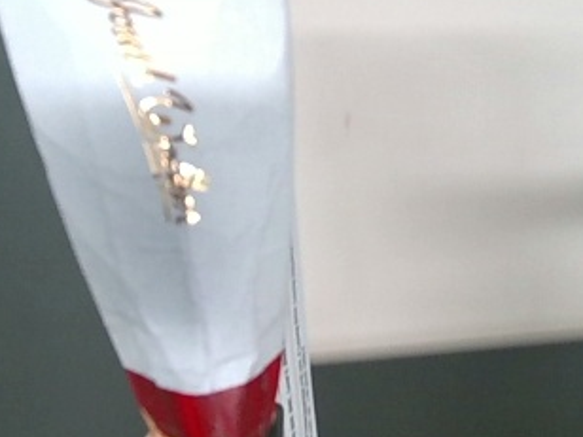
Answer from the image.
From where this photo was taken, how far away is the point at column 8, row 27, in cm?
9.4
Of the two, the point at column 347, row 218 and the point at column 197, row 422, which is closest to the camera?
point at column 197, row 422
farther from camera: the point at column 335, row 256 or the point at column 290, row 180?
point at column 335, row 256
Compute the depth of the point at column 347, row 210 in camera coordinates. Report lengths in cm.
42.0
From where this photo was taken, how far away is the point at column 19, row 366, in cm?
42.9
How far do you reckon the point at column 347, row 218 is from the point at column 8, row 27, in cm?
33.5
